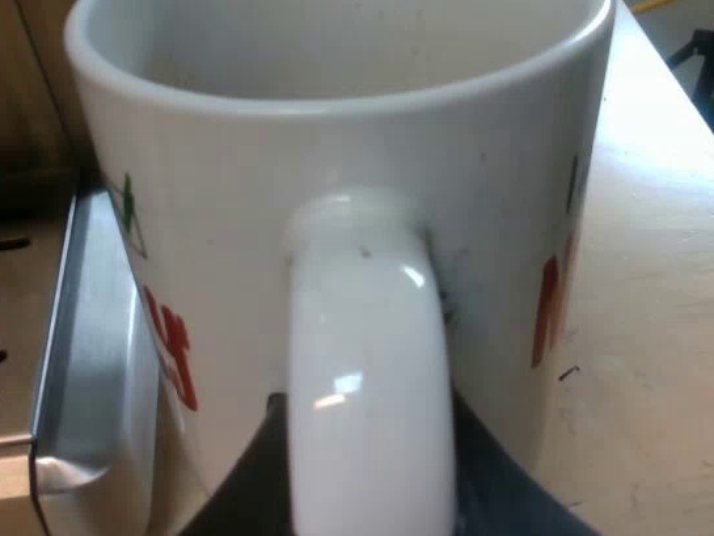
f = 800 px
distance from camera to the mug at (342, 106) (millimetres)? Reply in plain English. The estimated depth of the mug at (342, 106) from the camera is 101 mm.
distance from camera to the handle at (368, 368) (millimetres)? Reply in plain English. The estimated depth of the handle at (368, 368) from the camera is 86 mm.
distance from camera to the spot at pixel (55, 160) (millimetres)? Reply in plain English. The estimated depth of the spot at pixel (55, 160) from the camera is 298 mm.
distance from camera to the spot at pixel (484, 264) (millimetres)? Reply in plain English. The estimated depth of the spot at pixel (484, 264) from the camera is 126 mm.
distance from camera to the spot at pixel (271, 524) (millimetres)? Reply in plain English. The estimated depth of the spot at pixel (271, 524) from the camera is 75 mm.
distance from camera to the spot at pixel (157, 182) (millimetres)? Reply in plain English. The estimated depth of the spot at pixel (157, 182) from the camera is 114 mm.
